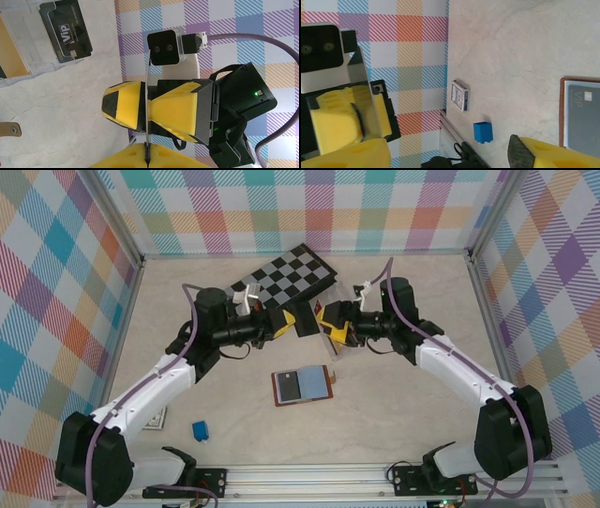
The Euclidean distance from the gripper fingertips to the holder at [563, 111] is 26 centimeters.
